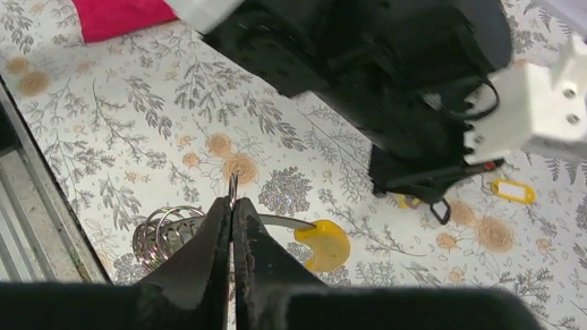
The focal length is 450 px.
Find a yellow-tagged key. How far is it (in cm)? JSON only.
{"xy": [512, 191], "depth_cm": 49.8}
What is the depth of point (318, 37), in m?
0.26
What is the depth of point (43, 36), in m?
0.60
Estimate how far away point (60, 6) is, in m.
0.63
